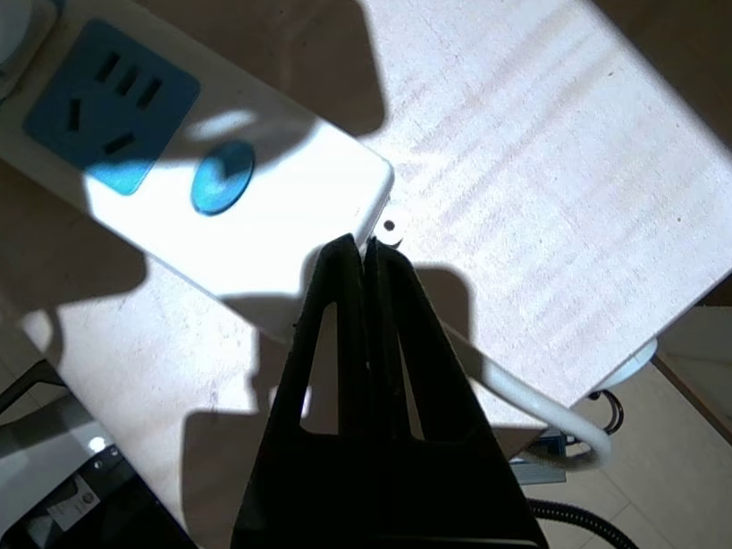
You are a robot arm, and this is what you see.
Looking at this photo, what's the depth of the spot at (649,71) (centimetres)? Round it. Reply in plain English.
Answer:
The spot at (649,71) sits about 18 centimeters away.
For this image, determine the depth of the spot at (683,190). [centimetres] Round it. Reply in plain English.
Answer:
18 centimeters or so.
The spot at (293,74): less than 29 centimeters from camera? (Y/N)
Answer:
Y
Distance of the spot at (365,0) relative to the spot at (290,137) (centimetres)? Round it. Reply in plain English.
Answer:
Approximately 7 centimeters.
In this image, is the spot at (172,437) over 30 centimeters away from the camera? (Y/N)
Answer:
N
